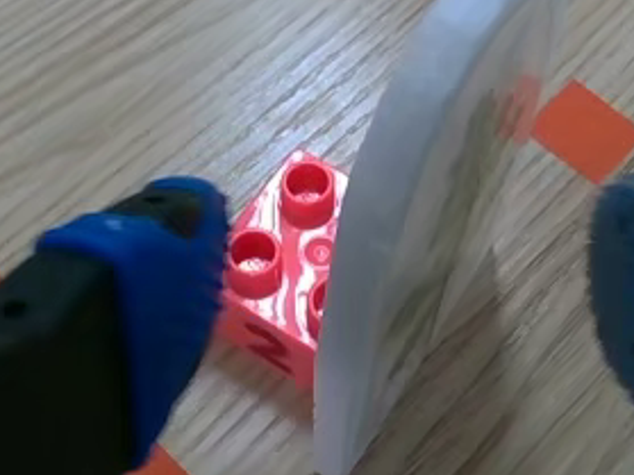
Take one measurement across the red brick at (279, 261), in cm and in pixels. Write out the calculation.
Physical size ≈ 3.6 cm
Edge pixels: (263, 359), (298, 150)
Size in pixels = √((298 - 263)² + (359 - 150)²) = 212 px
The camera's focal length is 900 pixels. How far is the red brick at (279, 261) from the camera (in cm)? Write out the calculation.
Depth = focal length × physical size / size in pixels = 900 × 3.6 / 212 = 15.3 cm
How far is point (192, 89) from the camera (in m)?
0.193
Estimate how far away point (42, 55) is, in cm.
19.8
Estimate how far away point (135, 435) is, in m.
0.110
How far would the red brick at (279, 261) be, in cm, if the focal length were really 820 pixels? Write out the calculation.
Depth = focal length × physical size / size in pixels = 820 × 3.6 / 212 = 13.9 cm
